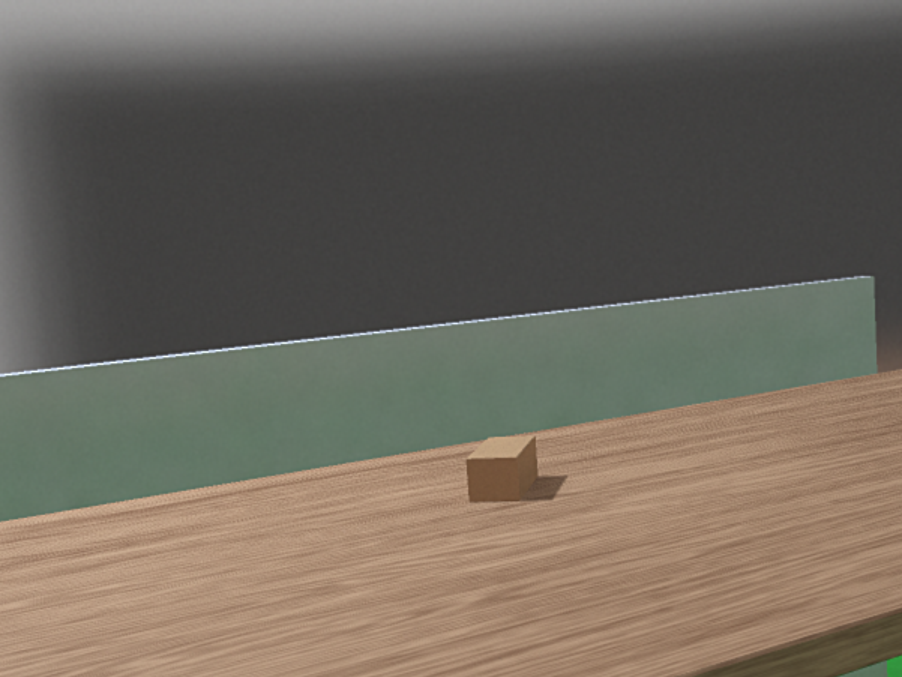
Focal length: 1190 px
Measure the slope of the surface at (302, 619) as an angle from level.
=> 0°
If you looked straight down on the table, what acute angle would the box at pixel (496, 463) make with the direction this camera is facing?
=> 14°
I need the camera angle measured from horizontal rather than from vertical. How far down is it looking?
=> 5°
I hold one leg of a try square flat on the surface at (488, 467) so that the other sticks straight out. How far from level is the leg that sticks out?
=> 0°
